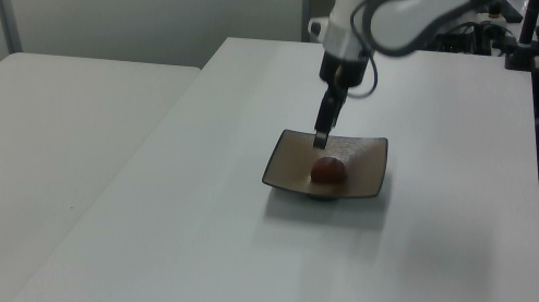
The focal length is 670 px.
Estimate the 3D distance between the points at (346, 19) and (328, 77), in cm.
10.6
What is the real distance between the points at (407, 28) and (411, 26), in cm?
0.6
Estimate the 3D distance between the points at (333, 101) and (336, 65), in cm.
5.9
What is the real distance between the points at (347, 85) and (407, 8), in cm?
21.6
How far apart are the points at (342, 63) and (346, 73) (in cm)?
2.7
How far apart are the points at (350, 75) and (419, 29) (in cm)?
19.2
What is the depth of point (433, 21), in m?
0.92
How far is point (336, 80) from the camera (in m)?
1.12
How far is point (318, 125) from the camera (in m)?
1.14
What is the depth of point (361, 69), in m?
1.11
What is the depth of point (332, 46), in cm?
109.0
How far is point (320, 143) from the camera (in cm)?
117.5
